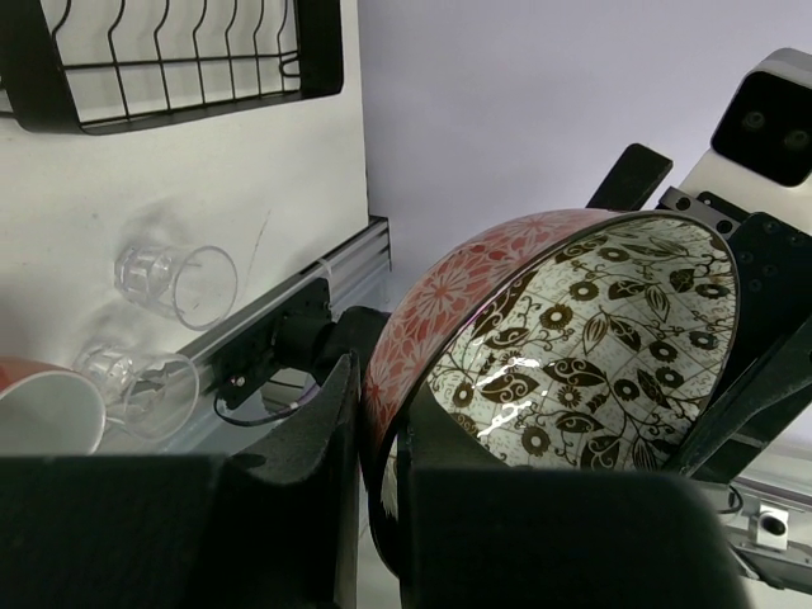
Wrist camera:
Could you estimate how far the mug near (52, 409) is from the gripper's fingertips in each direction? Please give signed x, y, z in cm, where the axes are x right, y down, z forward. (-19.5, 4.0, 13.1)
